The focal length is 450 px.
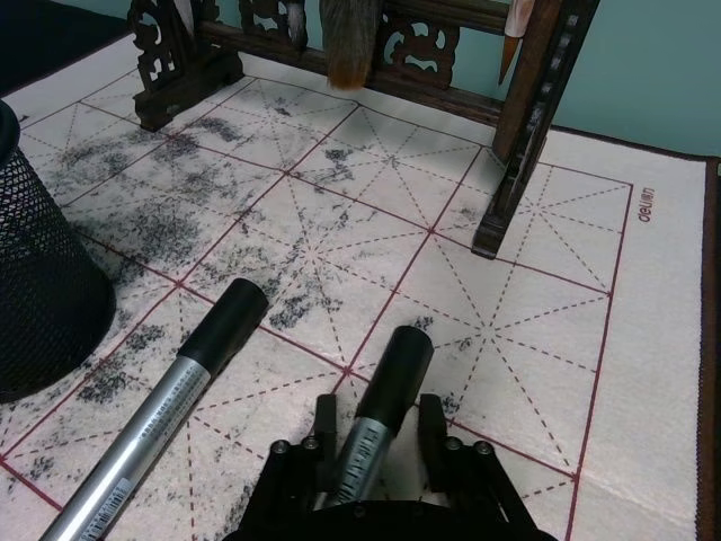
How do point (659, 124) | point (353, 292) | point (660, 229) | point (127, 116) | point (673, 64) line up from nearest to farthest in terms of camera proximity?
point (353, 292), point (660, 229), point (673, 64), point (659, 124), point (127, 116)

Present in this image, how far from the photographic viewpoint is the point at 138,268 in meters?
0.235

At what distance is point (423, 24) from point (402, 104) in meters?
0.116

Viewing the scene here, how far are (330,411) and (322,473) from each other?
25mm

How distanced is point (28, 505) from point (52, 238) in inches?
3.95

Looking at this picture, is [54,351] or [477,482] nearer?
[477,482]

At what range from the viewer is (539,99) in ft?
0.674

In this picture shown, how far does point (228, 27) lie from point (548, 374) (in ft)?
0.935

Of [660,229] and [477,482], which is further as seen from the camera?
[660,229]

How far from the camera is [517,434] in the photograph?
181mm

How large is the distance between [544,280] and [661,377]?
68mm

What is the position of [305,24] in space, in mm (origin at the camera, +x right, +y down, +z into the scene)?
(-31, -145, 258)

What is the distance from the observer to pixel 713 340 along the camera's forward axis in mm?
205

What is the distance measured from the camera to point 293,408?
0.617ft

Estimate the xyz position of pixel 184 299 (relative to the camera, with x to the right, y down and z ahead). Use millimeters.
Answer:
(-88, 14, 223)

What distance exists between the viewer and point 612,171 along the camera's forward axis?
292mm

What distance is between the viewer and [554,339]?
209 millimetres

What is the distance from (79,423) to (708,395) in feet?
0.873

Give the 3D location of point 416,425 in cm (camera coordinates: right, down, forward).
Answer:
(2.4, 6.4, 18.4)

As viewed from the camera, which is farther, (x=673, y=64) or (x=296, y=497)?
(x=673, y=64)

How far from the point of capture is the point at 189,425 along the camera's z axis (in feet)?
0.599

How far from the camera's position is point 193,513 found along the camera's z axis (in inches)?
6.36

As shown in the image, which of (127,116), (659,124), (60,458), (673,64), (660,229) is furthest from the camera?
(127,116)
